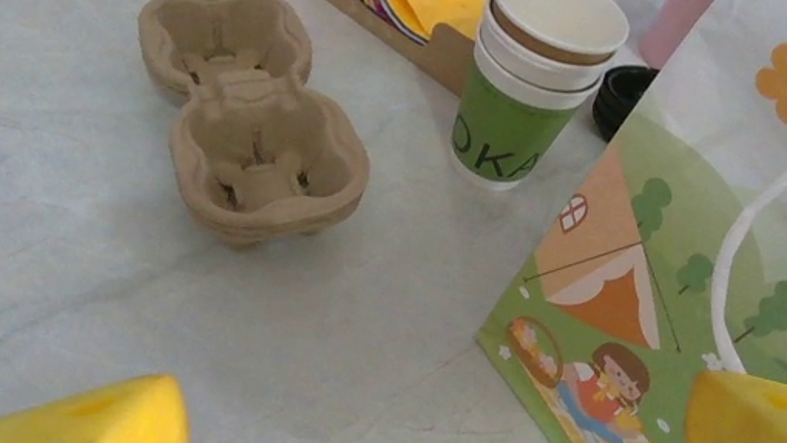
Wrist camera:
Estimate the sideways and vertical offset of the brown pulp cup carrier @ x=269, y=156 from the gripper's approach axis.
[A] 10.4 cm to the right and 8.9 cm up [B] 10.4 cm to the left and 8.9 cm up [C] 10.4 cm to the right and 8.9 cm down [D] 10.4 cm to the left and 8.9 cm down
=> [D]
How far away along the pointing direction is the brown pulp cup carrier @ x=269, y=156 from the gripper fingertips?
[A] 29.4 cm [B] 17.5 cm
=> [A]
